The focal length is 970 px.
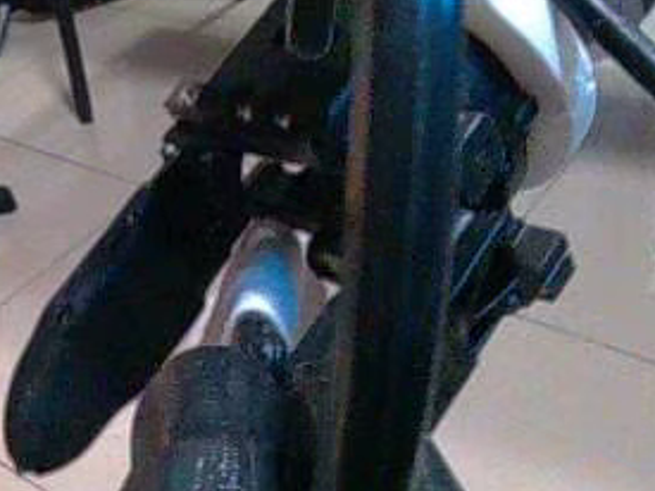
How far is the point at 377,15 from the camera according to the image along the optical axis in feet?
0.199

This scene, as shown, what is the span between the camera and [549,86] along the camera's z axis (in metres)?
0.187

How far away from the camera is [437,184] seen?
0.193ft

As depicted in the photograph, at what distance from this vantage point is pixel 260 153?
18.7cm

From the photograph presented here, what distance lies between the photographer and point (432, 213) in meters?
0.059

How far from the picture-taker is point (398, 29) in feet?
0.197

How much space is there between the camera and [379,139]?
60 mm

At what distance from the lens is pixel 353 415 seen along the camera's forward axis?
58 mm

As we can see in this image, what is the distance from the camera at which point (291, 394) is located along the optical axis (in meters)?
0.081
